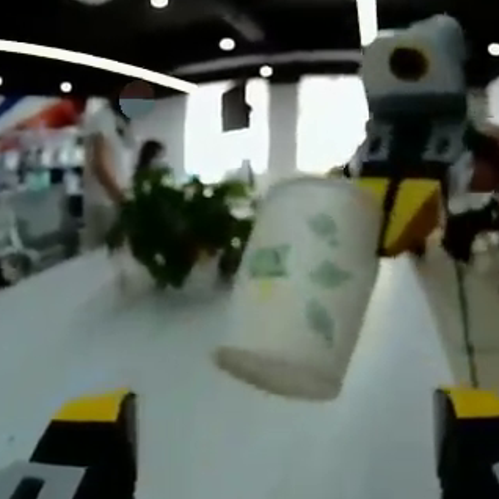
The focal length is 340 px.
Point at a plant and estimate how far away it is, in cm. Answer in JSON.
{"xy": [174, 226], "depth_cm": 66.5}
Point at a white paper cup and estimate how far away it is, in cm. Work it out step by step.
Pixel: (311, 262)
Endpoints: (241, 265), (366, 303)
Size in the image = sqrt((366 - 241)^2 + (303 - 265)^2) = 131 px
Actual size: about 5.4 cm
Distance = focal length * actual size / size in the image = 340 * 5.4 / 131 = 14.0 cm
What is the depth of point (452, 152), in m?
0.178
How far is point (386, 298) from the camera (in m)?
0.780
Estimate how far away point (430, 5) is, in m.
2.505
